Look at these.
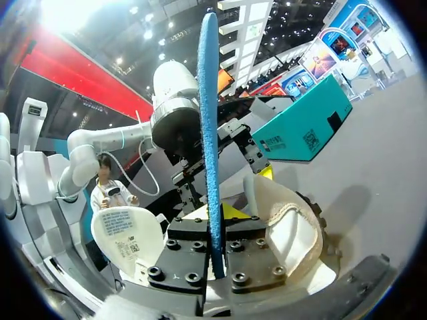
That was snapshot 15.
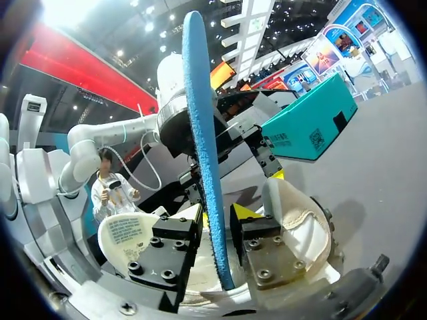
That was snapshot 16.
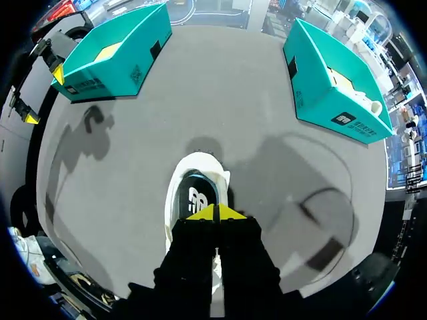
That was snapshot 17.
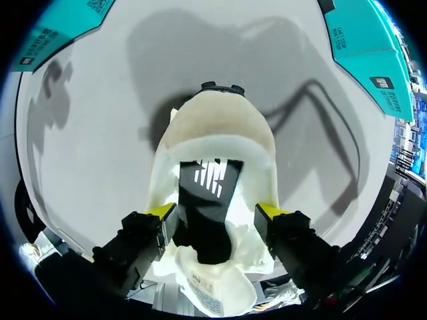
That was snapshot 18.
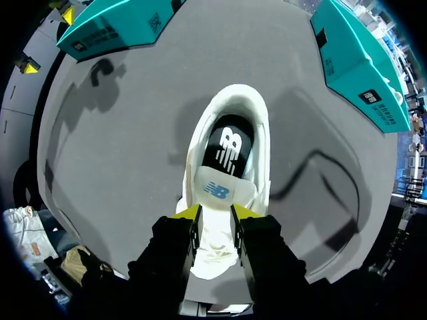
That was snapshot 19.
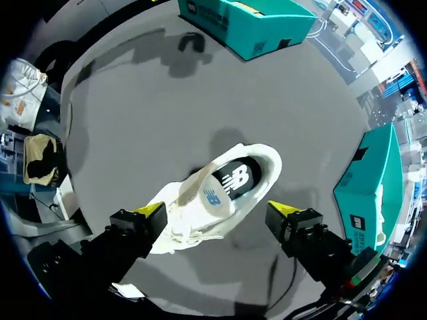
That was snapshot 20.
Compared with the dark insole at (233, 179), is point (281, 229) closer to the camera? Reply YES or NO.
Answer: YES
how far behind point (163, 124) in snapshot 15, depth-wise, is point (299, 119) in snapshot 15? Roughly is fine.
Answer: Depth-wise, point (299, 119) in snapshot 15 exceeds point (163, 124) in snapshot 15 by 15 cm.
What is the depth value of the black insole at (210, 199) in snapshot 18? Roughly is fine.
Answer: The image puts the black insole at (210, 199) in snapshot 18 at a depth of 14 cm.
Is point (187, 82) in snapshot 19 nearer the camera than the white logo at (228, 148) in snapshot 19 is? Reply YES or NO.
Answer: NO
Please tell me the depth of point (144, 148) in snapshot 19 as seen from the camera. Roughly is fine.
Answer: Along the camera's viewing axis, point (144, 148) in snapshot 19 is 23 cm out.
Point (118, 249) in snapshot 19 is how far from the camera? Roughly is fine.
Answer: Measured from the camera, point (118, 249) in snapshot 19 is 23 cm away.
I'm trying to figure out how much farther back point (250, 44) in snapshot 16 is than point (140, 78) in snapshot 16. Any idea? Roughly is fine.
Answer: The front-to-back separation from point (140, 78) in snapshot 16 back to point (250, 44) in snapshot 16 is 79 cm.
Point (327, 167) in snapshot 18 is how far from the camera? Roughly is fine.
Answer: The distance from the camera to point (327, 167) in snapshot 18 comes out to 19 cm.
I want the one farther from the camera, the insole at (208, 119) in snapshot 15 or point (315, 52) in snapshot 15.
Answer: Comparing point (315, 52) in snapshot 15 and the insole at (208, 119) in snapshot 15, the more distant object is point (315, 52) in snapshot 15.
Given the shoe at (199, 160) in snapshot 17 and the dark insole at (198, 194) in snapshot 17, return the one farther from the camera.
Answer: Of the pair the shoe at (199, 160) in snapshot 17 and the dark insole at (198, 194) in snapshot 17, the one farther out is the dark insole.
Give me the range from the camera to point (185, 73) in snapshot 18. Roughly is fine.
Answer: Seen from the camera, point (185, 73) in snapshot 18 lies at a depth of 14 cm.
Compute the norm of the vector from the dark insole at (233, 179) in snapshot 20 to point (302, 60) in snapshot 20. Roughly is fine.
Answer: The straight-line distance between the dark insole at (233, 179) in snapshot 20 and point (302, 60) in snapshot 20 is 43 cm.
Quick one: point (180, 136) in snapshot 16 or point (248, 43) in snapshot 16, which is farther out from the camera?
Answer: Of the pair point (248, 43) in snapshot 16 and point (180, 136) in snapshot 16, the one farther out is point (248, 43) in snapshot 16.
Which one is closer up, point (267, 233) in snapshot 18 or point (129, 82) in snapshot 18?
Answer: Weighing point (267, 233) in snapshot 18 against point (129, 82) in snapshot 18 for camera distance, the nearer is point (267, 233) in snapshot 18.
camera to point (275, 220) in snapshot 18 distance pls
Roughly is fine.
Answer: The depth of point (275, 220) in snapshot 18 is 7 cm.
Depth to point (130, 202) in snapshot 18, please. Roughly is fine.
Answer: In camera coordinates, point (130, 202) in snapshot 18 has a depth of 18 cm.
